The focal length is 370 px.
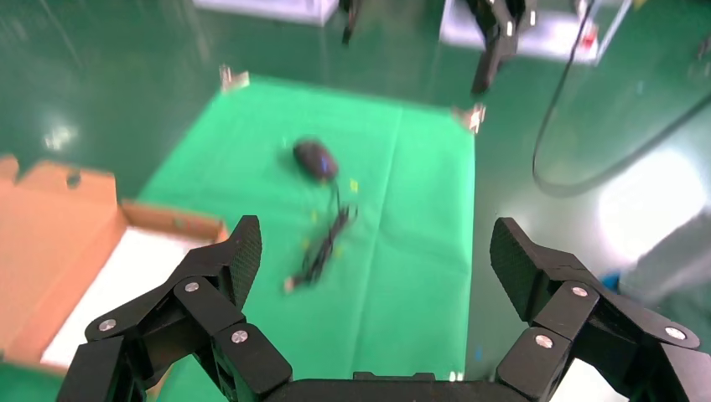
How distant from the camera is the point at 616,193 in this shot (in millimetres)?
677

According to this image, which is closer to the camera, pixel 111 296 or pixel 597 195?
pixel 111 296

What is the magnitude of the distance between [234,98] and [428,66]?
0.475 metres

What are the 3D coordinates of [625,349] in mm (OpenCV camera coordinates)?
(71, 38, 96)

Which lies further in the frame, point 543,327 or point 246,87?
point 246,87

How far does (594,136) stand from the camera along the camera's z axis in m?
0.774

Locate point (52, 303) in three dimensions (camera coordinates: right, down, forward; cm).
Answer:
(-39.9, 12.9, 47.4)

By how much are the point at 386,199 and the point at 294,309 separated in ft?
0.808

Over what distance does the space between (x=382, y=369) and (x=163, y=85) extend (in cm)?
76.2

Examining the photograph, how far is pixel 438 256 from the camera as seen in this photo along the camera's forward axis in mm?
577

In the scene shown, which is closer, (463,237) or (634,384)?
(634,384)

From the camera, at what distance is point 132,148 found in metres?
0.697

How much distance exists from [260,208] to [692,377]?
59.2cm

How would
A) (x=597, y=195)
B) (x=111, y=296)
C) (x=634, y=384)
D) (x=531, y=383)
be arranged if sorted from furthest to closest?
1. (x=597, y=195)
2. (x=111, y=296)
3. (x=634, y=384)
4. (x=531, y=383)

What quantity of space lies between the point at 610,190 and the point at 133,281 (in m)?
0.830

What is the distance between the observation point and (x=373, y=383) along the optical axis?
0.236 ft

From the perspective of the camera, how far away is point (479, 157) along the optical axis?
719 millimetres

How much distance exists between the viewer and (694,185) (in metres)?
0.695

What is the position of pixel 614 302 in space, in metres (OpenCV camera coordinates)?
(0.072, 0.027, 0.102)

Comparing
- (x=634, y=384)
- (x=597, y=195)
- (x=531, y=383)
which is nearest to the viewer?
(x=531, y=383)

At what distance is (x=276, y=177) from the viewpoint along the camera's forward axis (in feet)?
2.177

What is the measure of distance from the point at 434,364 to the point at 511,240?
0.394 meters

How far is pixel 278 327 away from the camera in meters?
0.501
